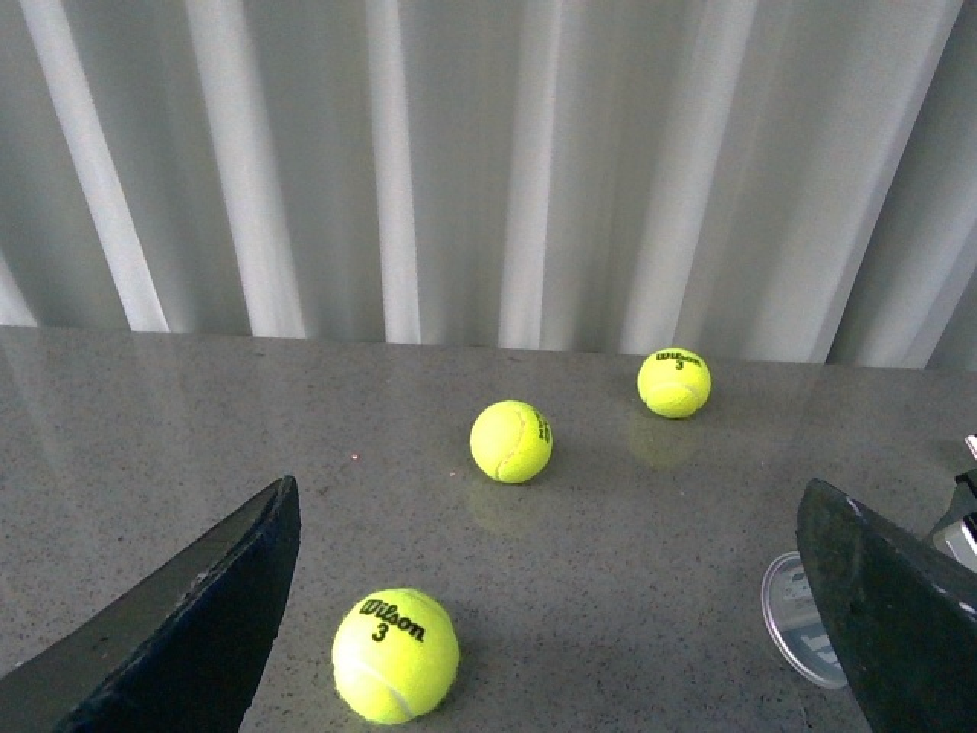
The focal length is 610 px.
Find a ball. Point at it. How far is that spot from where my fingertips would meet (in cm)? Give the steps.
Where the fingertips would meet: pixel (541, 503), depth ~ 10.2 cm
Ball: pixel (394, 655), depth ~ 30.7 cm
Forward = object depth - fingertip depth = 30.7 - 10.2 = 20.5 cm
Right of the fingertips ~ -5.6 cm
Down from the fingertips ~ 12.1 cm
Distance = sqrt(forward**2 + right**2 + down**2) = sqrt(20.5**2 + (-5.6)**2 + 12.1**2) = 24.5 cm
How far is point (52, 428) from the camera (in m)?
0.541
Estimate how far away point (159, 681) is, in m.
0.064
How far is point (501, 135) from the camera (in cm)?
59.1
